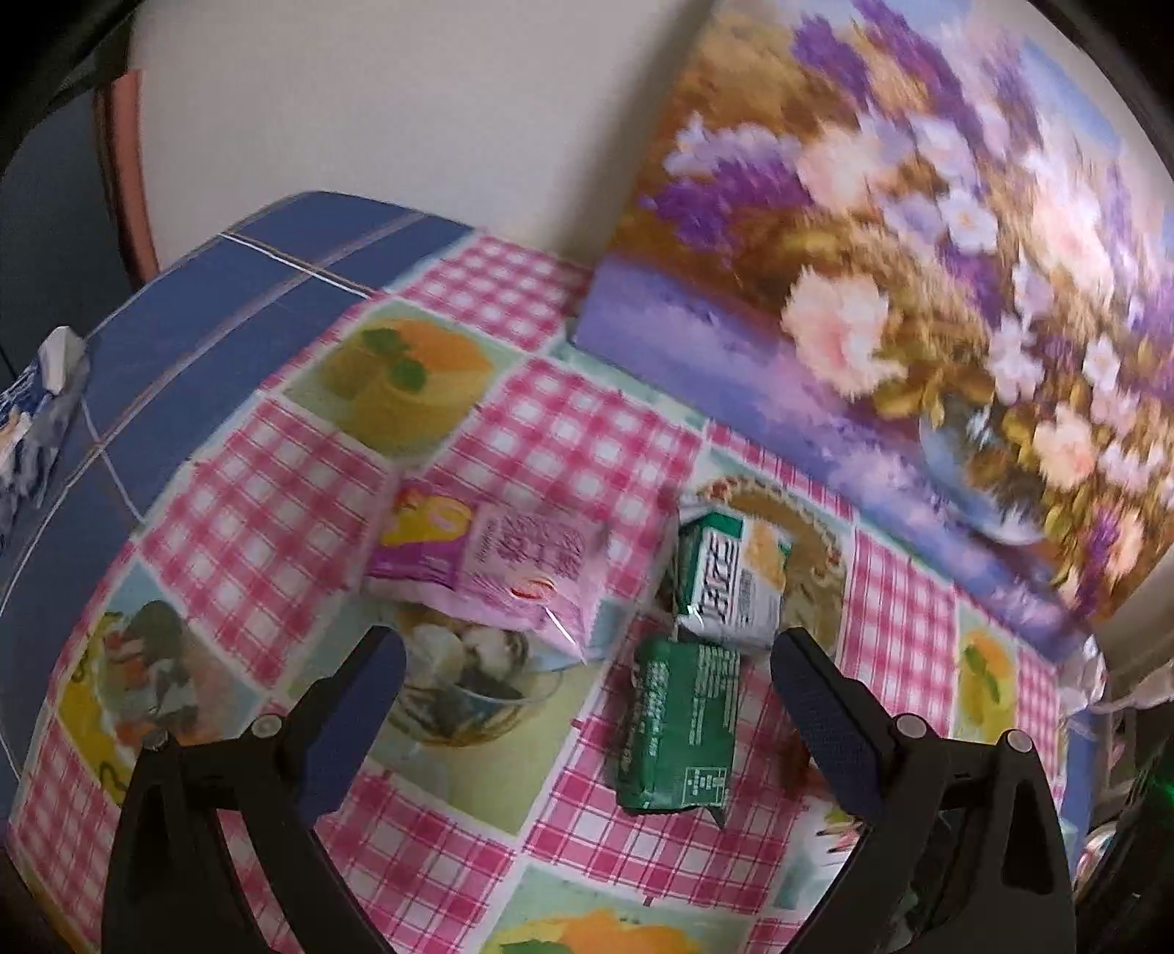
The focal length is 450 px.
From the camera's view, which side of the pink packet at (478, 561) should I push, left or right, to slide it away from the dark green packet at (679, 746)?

right

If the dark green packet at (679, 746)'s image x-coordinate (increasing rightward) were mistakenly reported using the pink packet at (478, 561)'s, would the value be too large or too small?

too small

